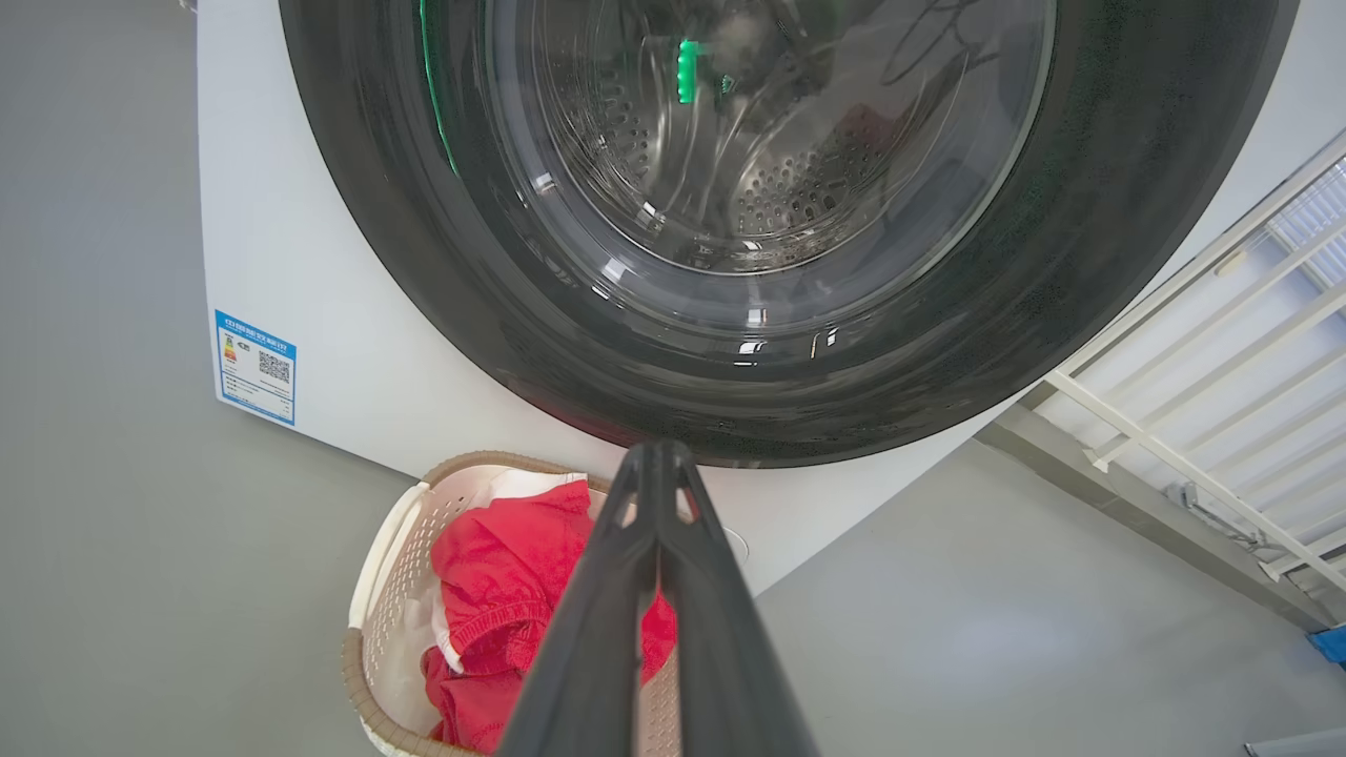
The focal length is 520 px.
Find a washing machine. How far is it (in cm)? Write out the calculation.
Position in the image: (647, 285)
Opposite edges: (208, 295), (1137, 295)
Size in pixels = 1137 - 208 = 929 px
Real size ≈ 61.1 cm
Distance from the camera = focal length * real size / size in pixels = 520 * 61.1 / 929 = 34.2 cm
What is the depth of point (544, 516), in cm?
39.3
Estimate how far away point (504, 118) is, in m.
0.291
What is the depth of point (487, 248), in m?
0.305
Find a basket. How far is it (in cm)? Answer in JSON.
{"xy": [394, 574], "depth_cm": 34.6}
